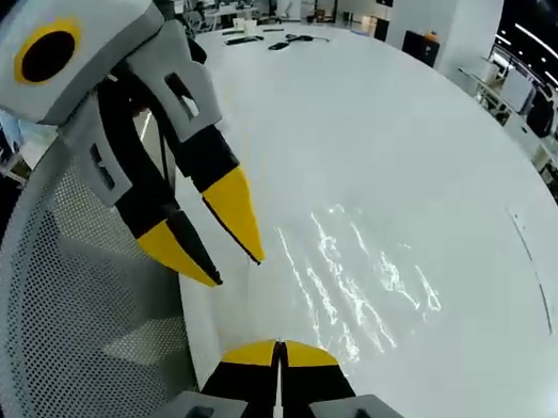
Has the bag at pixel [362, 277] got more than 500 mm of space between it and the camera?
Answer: no
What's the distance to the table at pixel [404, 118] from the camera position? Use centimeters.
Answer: 41.2
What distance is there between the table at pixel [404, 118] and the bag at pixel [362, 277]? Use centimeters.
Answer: 38.8
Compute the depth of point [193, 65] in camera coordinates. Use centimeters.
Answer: 8.5
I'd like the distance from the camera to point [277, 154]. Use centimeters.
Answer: 31.4
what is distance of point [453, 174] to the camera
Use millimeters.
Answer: 322
